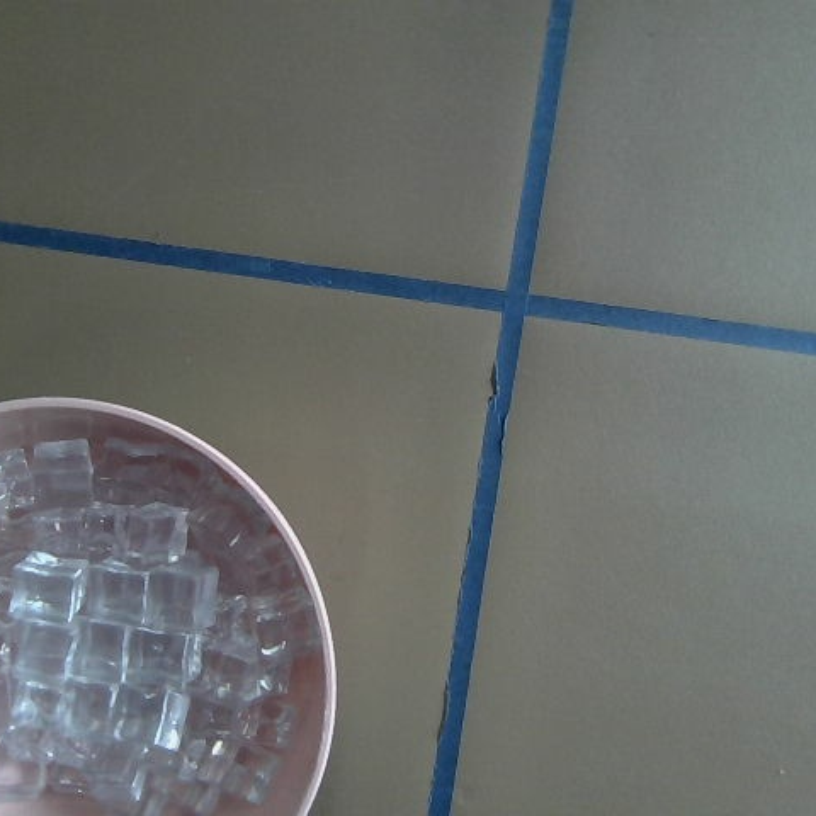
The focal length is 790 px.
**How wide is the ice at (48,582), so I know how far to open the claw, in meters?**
0.029 m.

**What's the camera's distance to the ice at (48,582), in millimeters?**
316 mm.

